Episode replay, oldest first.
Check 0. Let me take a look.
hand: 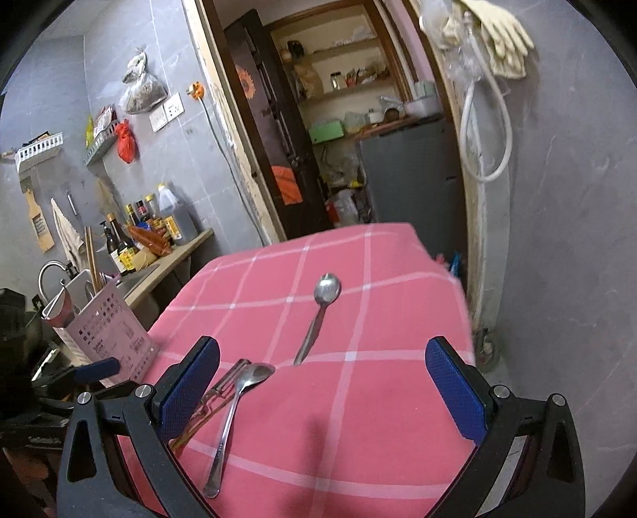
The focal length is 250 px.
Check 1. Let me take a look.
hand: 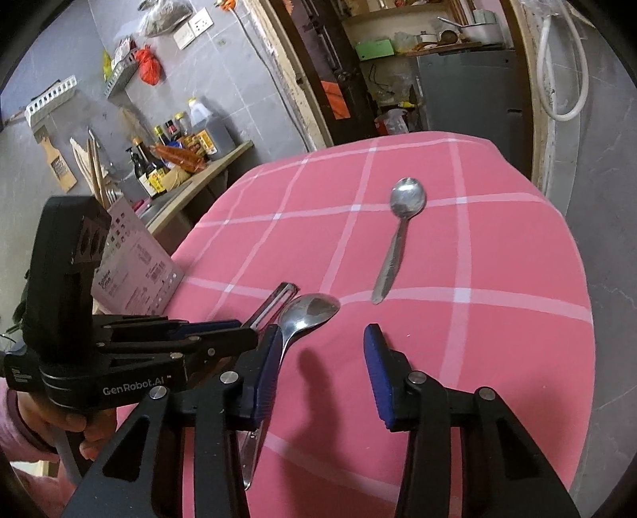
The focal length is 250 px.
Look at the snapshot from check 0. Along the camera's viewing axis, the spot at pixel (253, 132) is 29.7in out.
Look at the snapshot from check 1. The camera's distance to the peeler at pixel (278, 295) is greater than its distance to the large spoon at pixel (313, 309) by 1.3in.
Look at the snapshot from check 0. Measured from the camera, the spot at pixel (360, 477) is 4.3in away.
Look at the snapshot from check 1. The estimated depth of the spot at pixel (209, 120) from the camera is 24.7in.
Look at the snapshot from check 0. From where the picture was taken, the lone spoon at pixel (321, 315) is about 10.6in away.
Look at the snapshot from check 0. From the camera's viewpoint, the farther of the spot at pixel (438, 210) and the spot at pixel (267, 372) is the spot at pixel (438, 210).
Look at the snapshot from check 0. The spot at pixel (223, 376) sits 9.1in from the camera.
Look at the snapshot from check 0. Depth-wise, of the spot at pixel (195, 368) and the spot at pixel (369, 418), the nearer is the spot at pixel (195, 368).
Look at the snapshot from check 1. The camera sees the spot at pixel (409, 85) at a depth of 51.4in.
